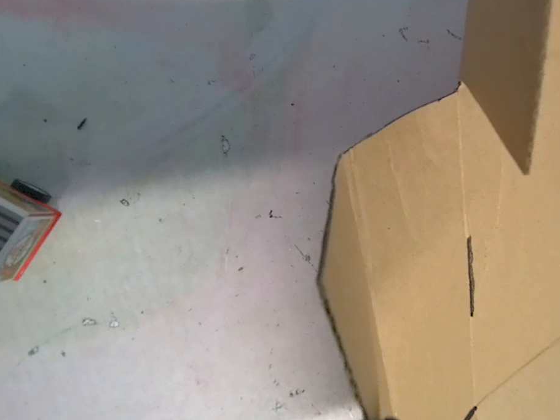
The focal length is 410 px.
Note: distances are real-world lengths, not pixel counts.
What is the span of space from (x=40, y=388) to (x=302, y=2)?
195mm

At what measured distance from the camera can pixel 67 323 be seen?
19.8 centimetres

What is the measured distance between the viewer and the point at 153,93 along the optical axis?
201 mm

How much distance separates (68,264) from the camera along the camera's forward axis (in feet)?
0.649

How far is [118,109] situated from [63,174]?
33 mm

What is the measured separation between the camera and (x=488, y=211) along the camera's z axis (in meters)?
0.161

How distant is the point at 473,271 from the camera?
6.56 inches

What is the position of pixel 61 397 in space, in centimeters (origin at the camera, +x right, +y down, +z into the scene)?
(-8.6, 7.1, 19.8)

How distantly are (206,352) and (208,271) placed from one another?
0.034m

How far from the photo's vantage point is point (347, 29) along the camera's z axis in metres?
0.209

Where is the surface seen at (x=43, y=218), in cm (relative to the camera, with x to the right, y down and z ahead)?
(-8.0, 0.2, 17.1)

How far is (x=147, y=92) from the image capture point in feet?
0.658

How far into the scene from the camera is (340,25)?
20.9 cm

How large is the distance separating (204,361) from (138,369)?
0.087ft

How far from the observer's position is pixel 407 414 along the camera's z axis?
0.169 m

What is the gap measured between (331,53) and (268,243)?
0.309 ft

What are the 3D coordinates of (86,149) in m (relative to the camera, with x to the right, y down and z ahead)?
(-0.078, -0.024, 0.198)
